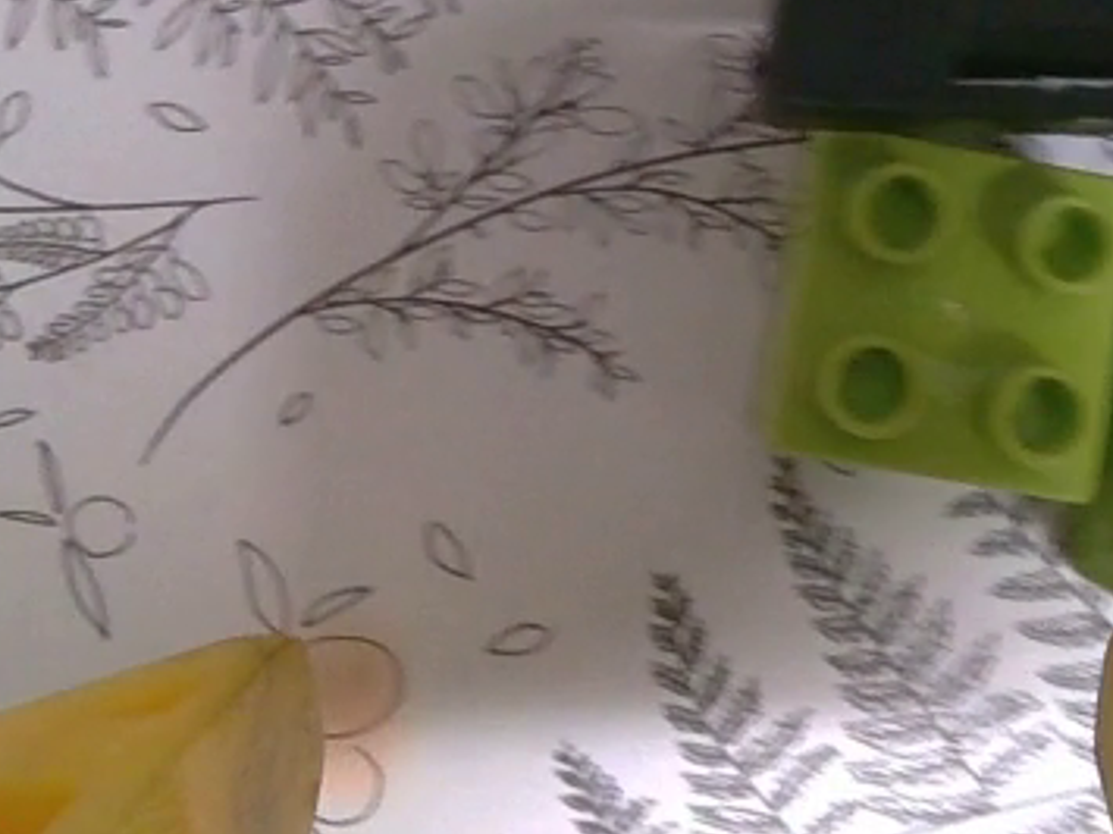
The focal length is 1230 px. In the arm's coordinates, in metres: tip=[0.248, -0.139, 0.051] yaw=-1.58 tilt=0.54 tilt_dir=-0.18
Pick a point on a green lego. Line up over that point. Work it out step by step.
Green lego: pixel (960, 277)
Where the gripper would land: (674, 587)
Error right in the picture ≈ 0.026 m
Error up in the picture ≈ 0.032 m
Picture right, in the arm's axes = (cos(yaw), sin(yaw)) = (cos(-1.58), sin(-1.58)) = (-0.009, -1.000)
Picture up, in the arm's axes = (-sin(yaw), cos(yaw)) = (1.000, -0.009)
Move = error right * picture right + error up * picture up = 0.026 * (-0.009, -1.000) + 0.032 * (1.000, -0.009) = (0.032, -0.026) m
New position = tip + move = (0.248, -0.139) + (0.032, -0.026) = (0.280, -0.165) m
Distance to move = sqrt(0.032^2 + (-0.026)^2) = 0.041 m
Lined up to begin with (within 0.02 m)? 0.041 >= 0.02, so no
